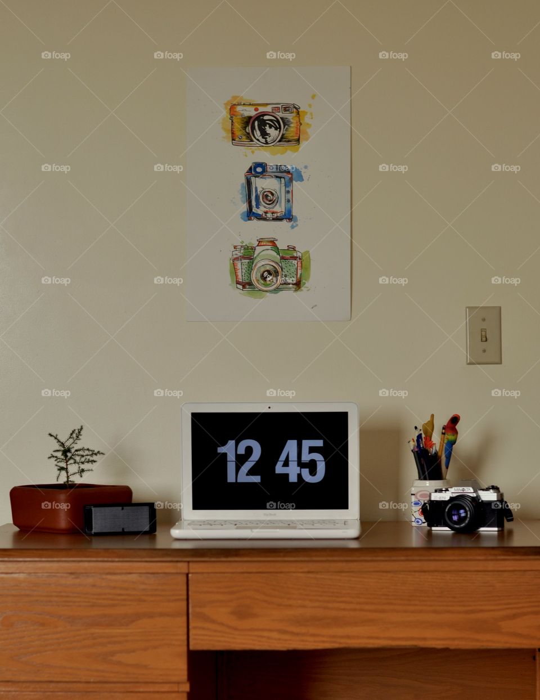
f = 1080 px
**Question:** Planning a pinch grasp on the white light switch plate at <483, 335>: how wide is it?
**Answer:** 0.07m.

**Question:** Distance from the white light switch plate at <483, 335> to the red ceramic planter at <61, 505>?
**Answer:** 0.88m.

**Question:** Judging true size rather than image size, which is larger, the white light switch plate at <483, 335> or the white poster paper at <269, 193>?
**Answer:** The white poster paper.

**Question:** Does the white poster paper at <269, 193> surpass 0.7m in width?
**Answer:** No.

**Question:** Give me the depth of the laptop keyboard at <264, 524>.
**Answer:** 1.89m.

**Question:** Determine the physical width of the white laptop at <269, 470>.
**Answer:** 0.32m.

